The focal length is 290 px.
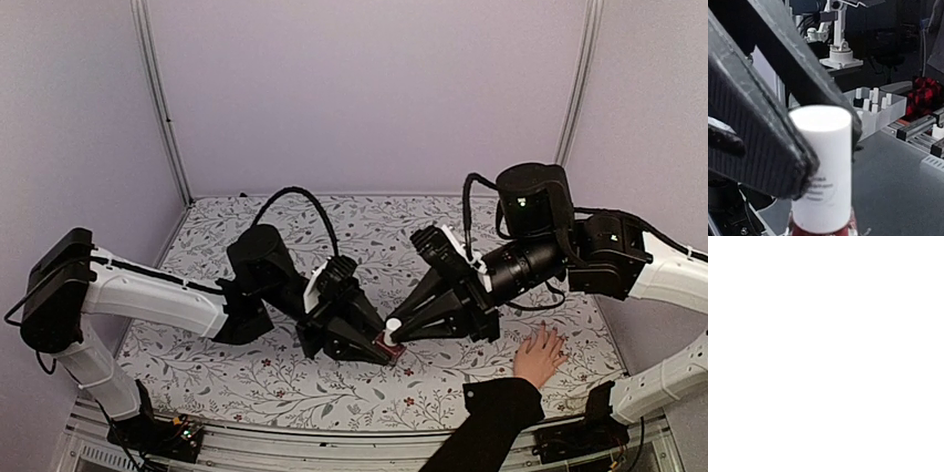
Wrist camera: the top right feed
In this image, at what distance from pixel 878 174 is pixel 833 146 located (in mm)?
561

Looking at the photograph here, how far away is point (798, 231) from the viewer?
7.4cm

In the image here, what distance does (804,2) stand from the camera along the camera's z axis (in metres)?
0.689

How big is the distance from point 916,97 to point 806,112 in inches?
52.36

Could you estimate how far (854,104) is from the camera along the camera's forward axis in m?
0.891

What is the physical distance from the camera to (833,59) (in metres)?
1.335

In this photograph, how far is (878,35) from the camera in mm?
3988

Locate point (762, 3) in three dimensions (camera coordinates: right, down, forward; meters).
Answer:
(-0.020, -0.036, 0.086)

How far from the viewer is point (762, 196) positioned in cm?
53.3

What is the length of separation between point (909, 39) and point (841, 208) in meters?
4.345

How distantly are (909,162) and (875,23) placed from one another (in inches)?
144.95

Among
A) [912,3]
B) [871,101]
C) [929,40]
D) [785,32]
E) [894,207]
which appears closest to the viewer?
[785,32]

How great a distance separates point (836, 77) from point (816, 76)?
1.212m

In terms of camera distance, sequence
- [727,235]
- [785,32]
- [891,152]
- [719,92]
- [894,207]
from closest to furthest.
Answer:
[719,92] < [785,32] < [727,235] < [894,207] < [891,152]

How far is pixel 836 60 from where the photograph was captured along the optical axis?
4.359 ft

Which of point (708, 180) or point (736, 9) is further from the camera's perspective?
point (708, 180)

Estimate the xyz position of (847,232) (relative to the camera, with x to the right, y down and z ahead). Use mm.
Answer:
(6, 31, 76)

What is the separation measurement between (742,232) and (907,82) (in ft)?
4.130

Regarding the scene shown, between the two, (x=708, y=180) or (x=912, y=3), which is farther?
(x=912, y=3)

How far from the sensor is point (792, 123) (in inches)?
2.52

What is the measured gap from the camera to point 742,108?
6.0 centimetres

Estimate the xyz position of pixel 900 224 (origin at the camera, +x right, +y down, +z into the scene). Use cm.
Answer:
(12.6, 18.0, 46.6)

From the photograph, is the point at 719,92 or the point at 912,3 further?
the point at 912,3
